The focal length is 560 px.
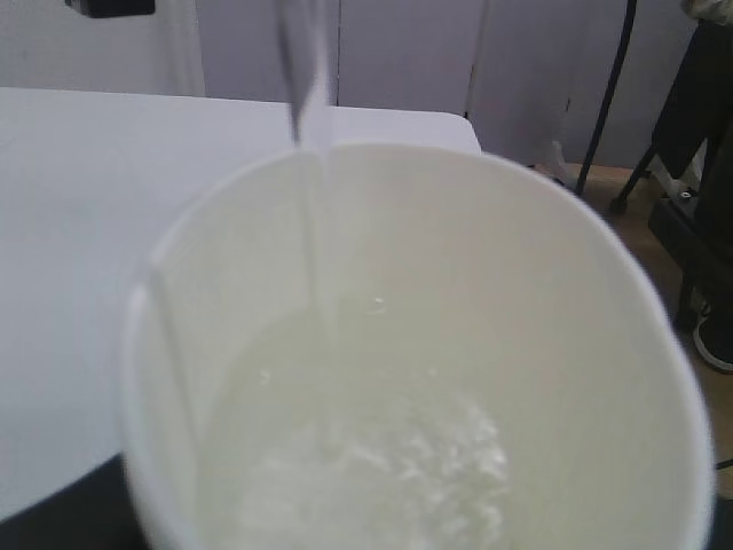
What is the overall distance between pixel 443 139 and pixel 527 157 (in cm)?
130.1

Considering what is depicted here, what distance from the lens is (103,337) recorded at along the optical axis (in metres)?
0.295

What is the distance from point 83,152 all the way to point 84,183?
53 millimetres

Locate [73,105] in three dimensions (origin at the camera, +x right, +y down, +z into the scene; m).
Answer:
(-0.274, -0.141, 0.532)

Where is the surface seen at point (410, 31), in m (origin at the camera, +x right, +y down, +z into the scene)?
(0.110, -0.559, 1.408)

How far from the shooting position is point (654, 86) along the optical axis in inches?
66.25

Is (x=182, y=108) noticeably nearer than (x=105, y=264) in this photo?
No

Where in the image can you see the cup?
[550,298]

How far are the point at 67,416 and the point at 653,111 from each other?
1860 millimetres

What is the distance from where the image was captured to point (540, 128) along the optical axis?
1.680m

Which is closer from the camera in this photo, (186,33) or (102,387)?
(102,387)

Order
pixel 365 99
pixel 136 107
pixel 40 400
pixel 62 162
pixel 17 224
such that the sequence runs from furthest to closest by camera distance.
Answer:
pixel 365 99, pixel 136 107, pixel 62 162, pixel 17 224, pixel 40 400

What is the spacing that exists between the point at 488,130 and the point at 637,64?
46.3 centimetres

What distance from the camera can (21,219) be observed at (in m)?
0.376

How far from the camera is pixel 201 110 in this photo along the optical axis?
0.543 m

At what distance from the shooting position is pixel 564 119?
5.492ft

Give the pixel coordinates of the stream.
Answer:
(312, 172)

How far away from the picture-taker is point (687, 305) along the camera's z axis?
1337 mm

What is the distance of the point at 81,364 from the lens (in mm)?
280
